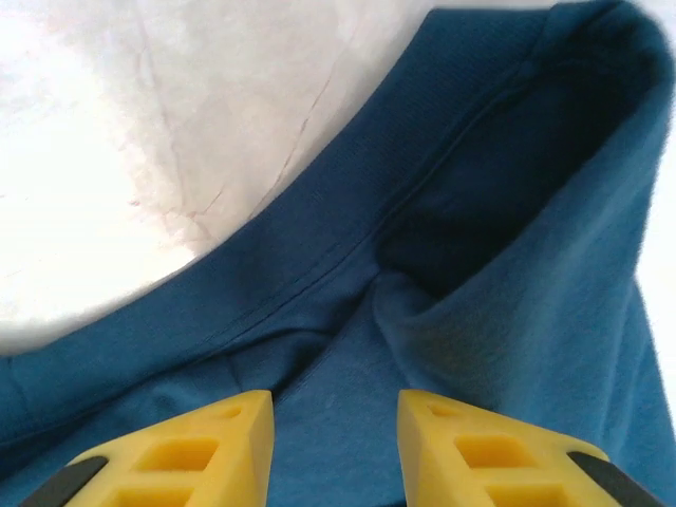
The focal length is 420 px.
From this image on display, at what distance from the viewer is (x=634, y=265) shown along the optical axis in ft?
0.323

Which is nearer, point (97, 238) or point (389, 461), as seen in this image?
point (97, 238)

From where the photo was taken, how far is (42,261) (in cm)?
9.9

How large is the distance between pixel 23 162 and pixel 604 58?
0.126 metres

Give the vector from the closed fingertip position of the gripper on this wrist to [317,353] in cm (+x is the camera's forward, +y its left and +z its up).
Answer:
(2.1, 0.5, 0.8)

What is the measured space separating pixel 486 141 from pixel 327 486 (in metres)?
0.112

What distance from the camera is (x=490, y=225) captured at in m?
0.103

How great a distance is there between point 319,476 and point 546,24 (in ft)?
0.436

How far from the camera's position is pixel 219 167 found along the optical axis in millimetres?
95

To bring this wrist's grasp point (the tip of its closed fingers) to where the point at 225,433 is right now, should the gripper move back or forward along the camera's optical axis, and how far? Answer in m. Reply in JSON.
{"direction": "back", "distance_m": 0.022}

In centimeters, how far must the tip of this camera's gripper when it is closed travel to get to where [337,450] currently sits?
3.9

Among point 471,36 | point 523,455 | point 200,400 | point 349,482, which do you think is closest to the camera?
point 523,455

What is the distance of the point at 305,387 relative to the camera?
0.371 feet

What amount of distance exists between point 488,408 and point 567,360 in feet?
0.104

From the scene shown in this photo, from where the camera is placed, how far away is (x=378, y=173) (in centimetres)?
9.8

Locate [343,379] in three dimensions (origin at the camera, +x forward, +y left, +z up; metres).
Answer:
(0.114, -0.003, -0.034)

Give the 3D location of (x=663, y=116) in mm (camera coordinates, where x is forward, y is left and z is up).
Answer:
(80, -65, 27)

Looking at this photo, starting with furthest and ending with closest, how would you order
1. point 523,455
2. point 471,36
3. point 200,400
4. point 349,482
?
point 349,482 > point 200,400 > point 471,36 > point 523,455

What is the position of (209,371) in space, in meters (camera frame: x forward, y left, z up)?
(0.111, 0.033, -0.031)

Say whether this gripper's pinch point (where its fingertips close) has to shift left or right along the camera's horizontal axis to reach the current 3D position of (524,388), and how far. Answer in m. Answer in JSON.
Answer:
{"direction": "right", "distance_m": 0.043}

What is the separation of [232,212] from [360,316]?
4.2cm

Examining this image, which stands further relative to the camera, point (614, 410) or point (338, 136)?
point (614, 410)

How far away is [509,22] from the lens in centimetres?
8.5

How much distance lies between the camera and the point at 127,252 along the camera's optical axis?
10.1 centimetres

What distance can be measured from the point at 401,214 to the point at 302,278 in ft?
0.098

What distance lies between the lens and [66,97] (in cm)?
8.5
